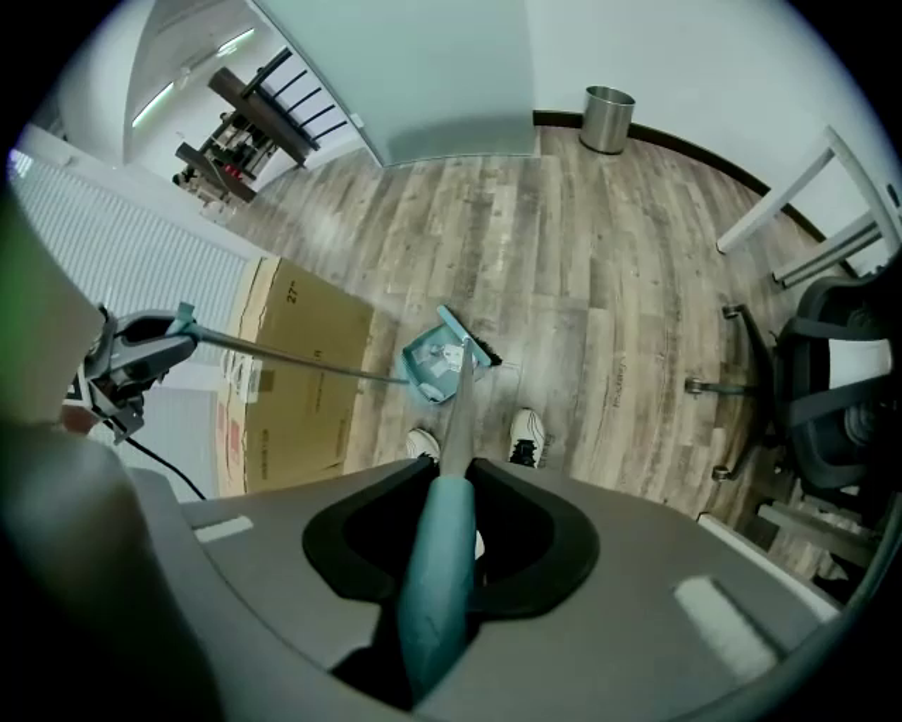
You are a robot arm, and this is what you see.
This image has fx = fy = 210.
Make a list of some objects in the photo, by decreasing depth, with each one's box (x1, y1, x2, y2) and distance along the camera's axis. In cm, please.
- white shoe: [406, 429, 440, 463]; 69.4 cm
- white shoe: [509, 409, 545, 468]; 59.2 cm
- cardboard box: [217, 259, 372, 496]; 50.9 cm

